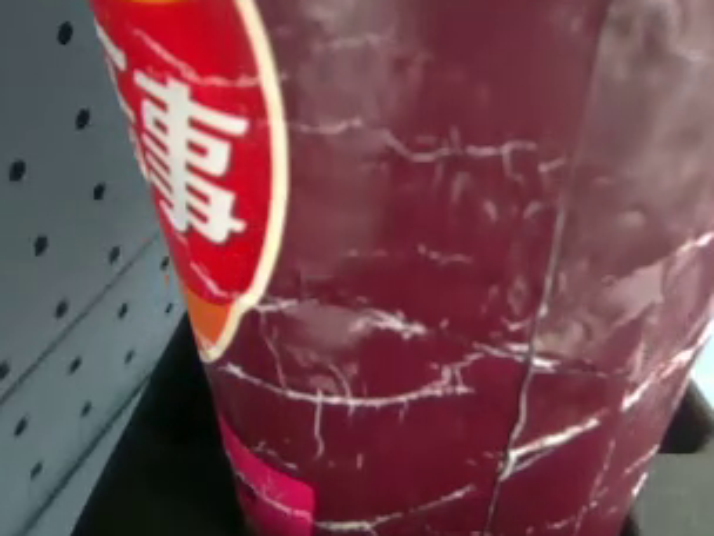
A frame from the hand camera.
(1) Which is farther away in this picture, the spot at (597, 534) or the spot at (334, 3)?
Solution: the spot at (597, 534)
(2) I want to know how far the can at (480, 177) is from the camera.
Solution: 0.041 metres
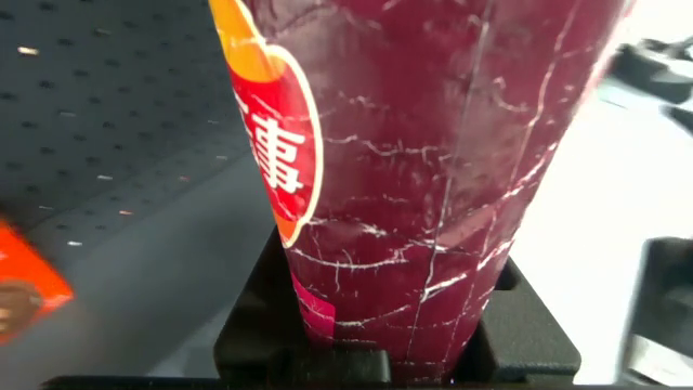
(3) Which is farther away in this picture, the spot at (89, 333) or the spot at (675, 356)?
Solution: the spot at (675, 356)
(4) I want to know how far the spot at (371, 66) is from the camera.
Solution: 0.037 metres
